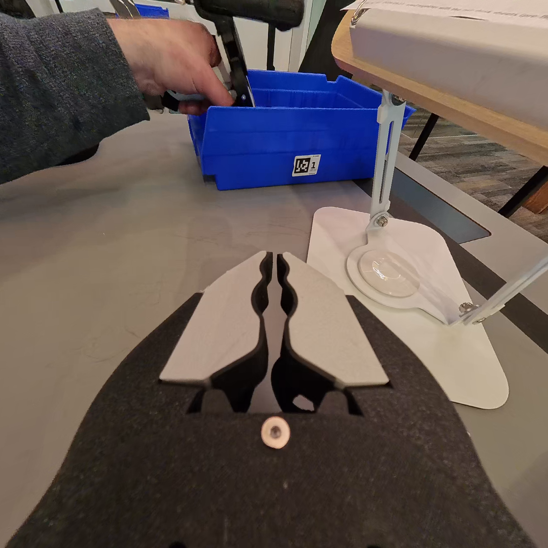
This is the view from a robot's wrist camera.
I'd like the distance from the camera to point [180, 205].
About 29.7 centimetres.
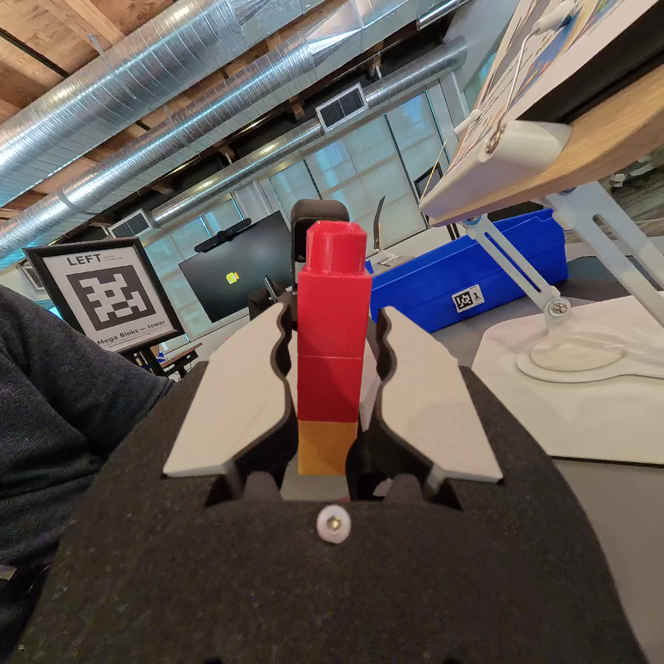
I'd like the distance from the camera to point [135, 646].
About 3.7 centimetres.
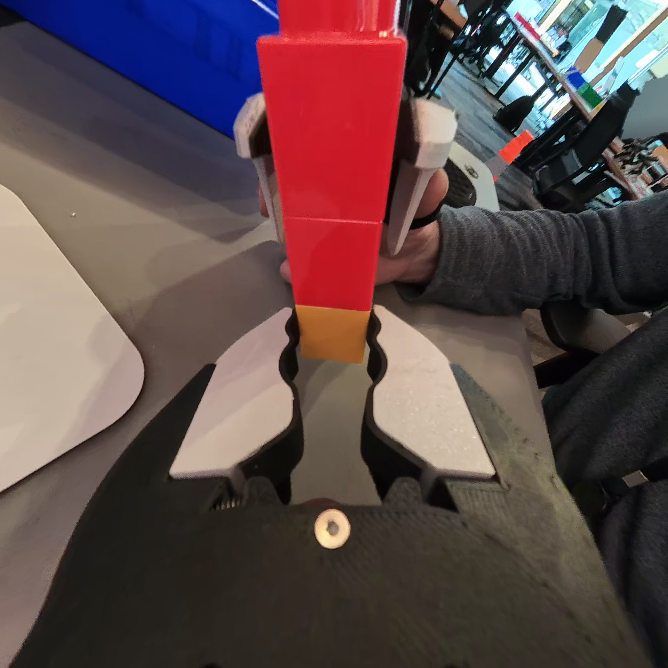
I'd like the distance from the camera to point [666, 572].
About 21.0 centimetres.
